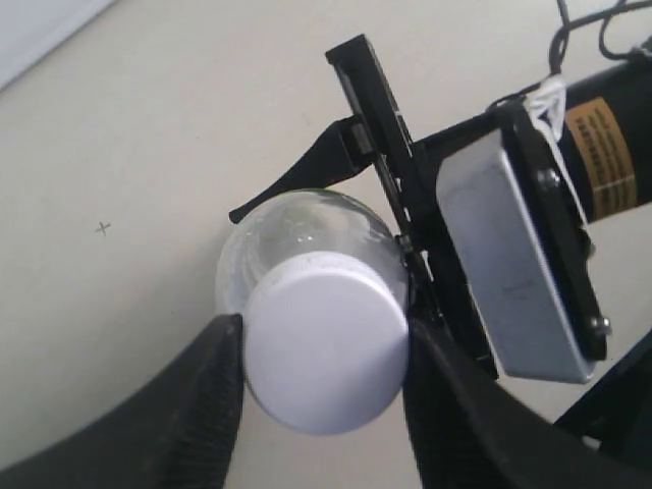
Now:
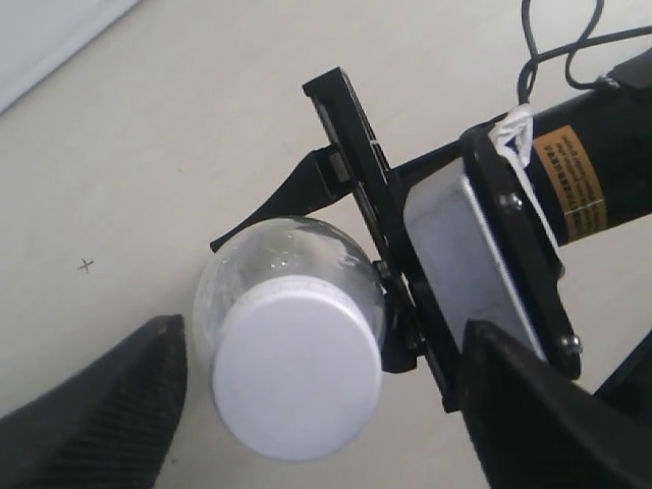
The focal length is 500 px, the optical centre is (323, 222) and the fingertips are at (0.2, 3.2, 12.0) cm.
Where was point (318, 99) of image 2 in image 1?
[341, 67]
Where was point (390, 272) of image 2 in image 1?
[413, 247]
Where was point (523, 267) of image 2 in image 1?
[557, 245]
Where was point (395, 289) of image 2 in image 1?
[414, 264]
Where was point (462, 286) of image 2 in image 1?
[493, 264]
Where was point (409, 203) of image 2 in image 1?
[441, 177]
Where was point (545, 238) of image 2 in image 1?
[577, 216]
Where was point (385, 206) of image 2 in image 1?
[410, 179]
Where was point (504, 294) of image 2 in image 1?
[538, 273]
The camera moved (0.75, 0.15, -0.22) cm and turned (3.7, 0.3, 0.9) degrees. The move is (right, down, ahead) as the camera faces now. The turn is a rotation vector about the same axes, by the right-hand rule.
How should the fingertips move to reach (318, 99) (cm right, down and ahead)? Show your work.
In image 1: (341, 67)
Lens distortion: small
Without the rotation = (341, 67) rotated by (-3.7, -0.3, -0.9) degrees = (336, 102)
Shift in x = 336 − 318 = 18 px
Pixels from centre = 336 − 323 = 13 px
Depth = (focal length × move right − pixels from centre × move ahead) / shift = (500 × 0.75 − 13 × (-0.22)) / 18 = (375 − (-2.86)) / 18 = 377.86 / 18 = 21.0 cm
Right of the camera = (x − centre x) × depth / focal length = (318 − 323) × 21.0 / 500 = -0.2 cm
Down from the camera = (y − centre y) × depth / focal length = (99 − 222) × 21.0 / 500 = -5.2 cm
Offset = (right, down, depth) − fingertips = (-0.2, -5.2, 21.0) − (0.2, 3.2, 12.0) = (-0.4, -8.4, 9.0) cm
Would closing now pinch that exact spot? no
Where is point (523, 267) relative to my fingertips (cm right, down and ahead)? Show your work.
In image 1: (557, 245)
Lens distortion: small
Without the rotation = (557, 245) rotated by (-3.7, -0.3, -0.9) degrees = (556, 274)
Shift in x = 556 − 523 = 33 px
Pixels from centre = 556 − 323 = 233 px
Depth = (focal length × move right − pixels from centre × move ahead) / shift = (500 × 0.75 − 233 × (-0.22)) / 33 = (375 − (-51.26)) / 33 = 426.26 / 33 = 12.9 cm
Right of the camera = (x − centre x) × depth / focal length = (523 − 323) × 12.9 / 500 = 5.2 cm
Down from the camera = (y − centre y) × depth / focal length = (267 − 222) × 12.9 / 500 = 1.2 cm
Offset = (right, down, depth) − fingertips = (5.2, 1.2, 12.9) − (0.2, 3.2, 12.0) = (5.0, -2.0, 0.9) cm
Would closing now pinch that exact spot? no
